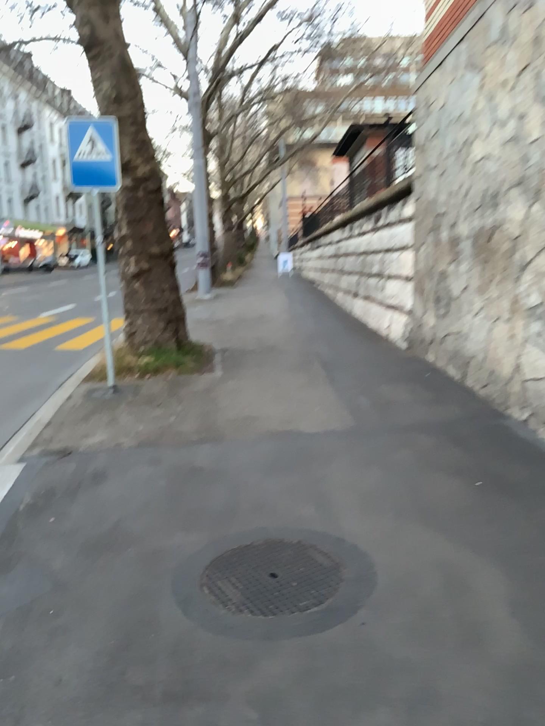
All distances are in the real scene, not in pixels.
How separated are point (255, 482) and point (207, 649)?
1651mm

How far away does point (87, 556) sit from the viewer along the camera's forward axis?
10.2 ft

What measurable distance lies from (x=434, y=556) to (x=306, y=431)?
204 centimetres

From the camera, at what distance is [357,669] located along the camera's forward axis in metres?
2.18

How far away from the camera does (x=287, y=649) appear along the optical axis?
231 centimetres

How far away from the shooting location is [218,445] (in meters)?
4.71

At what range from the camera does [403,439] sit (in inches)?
178

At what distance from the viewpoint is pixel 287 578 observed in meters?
2.80

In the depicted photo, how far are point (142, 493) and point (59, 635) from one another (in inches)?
54.9

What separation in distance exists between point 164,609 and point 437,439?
255 centimetres

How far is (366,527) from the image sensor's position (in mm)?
3248

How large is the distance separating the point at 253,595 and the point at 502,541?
50.6 inches

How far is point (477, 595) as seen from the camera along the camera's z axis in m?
2.59

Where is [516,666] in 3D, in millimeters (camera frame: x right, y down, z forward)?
(879, 1117, 2172)

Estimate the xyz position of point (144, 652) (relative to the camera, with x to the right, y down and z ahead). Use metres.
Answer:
(-0.49, 1.16, 2.35)

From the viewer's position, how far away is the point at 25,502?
3.84 metres

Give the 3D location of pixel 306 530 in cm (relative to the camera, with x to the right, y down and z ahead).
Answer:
(19, 94, 326)
